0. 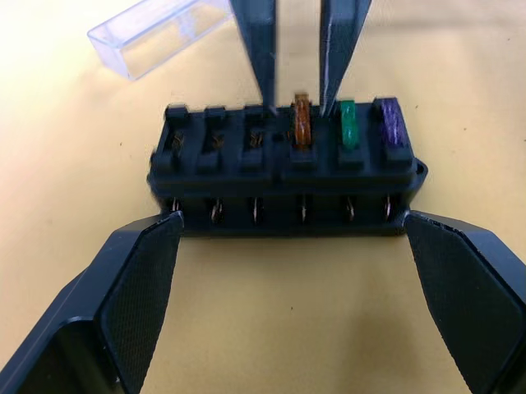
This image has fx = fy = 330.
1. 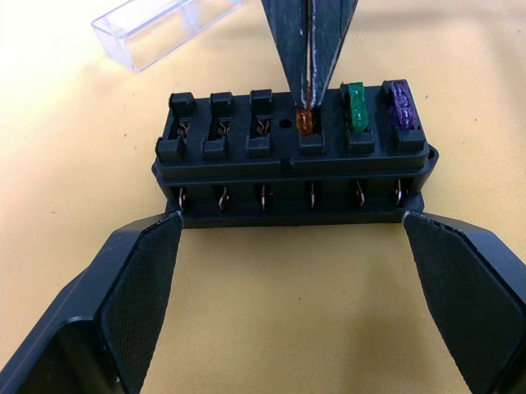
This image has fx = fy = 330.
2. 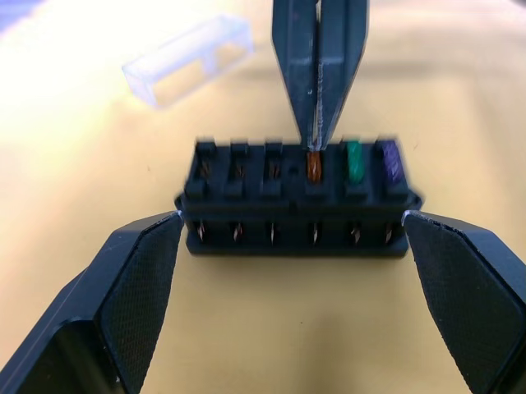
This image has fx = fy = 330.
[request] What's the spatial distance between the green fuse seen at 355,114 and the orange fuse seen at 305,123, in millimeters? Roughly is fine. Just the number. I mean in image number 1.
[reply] 16
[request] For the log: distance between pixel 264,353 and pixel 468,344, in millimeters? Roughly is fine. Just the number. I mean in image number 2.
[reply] 69
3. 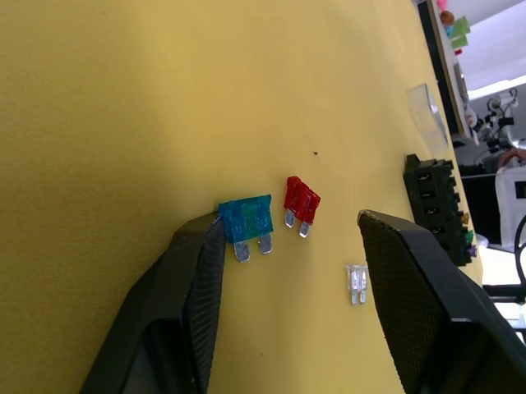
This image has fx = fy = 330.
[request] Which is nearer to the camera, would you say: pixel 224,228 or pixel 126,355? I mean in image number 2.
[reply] pixel 126,355
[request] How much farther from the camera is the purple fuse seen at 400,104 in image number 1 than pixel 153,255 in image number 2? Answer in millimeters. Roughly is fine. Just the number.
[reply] 23
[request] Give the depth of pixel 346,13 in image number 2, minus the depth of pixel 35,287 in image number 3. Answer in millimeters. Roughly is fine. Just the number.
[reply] 46
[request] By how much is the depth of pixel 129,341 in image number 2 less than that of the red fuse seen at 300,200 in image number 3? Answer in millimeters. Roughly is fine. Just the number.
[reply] 59
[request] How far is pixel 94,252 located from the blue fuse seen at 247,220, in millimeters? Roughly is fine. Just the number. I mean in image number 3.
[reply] 39
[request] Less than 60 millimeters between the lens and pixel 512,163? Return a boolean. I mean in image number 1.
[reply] False
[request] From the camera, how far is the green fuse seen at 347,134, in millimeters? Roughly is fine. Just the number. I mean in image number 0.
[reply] 103
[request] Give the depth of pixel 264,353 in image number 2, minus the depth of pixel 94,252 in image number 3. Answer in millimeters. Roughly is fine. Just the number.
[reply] 45
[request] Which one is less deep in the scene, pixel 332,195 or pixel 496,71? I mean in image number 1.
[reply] pixel 332,195
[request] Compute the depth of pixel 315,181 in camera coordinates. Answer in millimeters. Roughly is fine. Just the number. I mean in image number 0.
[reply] 105
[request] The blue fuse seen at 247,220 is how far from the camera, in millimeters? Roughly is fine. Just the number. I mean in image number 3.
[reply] 91
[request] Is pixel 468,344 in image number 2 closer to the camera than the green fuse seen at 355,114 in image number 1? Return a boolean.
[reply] True
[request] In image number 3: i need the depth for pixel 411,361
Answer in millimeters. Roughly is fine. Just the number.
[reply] 67
